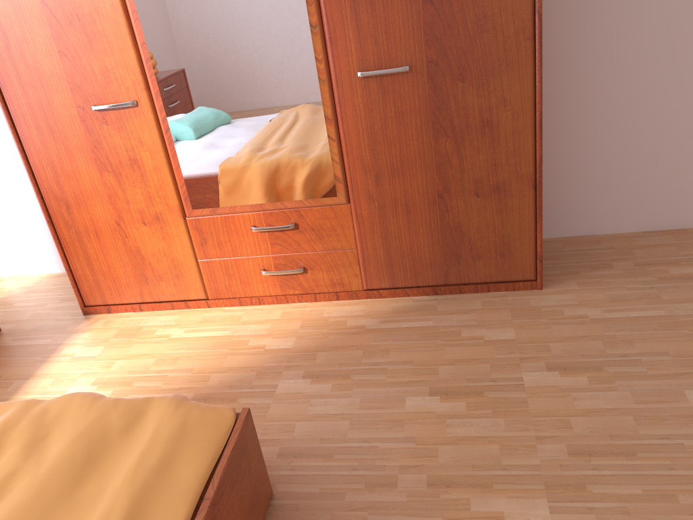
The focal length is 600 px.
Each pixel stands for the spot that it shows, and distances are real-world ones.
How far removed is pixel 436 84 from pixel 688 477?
1.39 meters

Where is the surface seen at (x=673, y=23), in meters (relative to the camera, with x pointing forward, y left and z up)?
(2.29, -1.25, 0.90)

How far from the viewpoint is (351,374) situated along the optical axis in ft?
6.74

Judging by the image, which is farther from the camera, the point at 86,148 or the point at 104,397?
the point at 86,148

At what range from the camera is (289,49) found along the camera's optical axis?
2075 mm

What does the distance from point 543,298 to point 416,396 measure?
73 centimetres

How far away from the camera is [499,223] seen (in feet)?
7.43

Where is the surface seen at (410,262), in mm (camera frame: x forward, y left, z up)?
(2390, -255, -9)

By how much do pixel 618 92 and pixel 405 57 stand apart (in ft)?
3.21

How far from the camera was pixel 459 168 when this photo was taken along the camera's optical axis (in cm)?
219

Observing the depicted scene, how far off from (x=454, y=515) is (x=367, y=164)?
4.10 feet

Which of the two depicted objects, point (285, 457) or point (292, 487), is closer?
point (292, 487)

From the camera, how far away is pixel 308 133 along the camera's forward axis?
2.20 metres

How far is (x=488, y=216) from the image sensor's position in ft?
7.41

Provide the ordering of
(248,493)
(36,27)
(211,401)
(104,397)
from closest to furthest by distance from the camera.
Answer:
(248,493)
(104,397)
(211,401)
(36,27)

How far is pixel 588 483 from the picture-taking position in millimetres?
1514

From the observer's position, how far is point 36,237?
3.14 meters

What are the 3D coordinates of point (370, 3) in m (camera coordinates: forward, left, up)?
(1.98, -0.08, 0.85)

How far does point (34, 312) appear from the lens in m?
2.84

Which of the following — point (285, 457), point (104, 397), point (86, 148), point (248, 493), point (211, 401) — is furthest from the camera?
point (86, 148)

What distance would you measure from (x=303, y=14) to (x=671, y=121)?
155 cm

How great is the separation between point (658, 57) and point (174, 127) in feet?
6.22

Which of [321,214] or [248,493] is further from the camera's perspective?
[321,214]
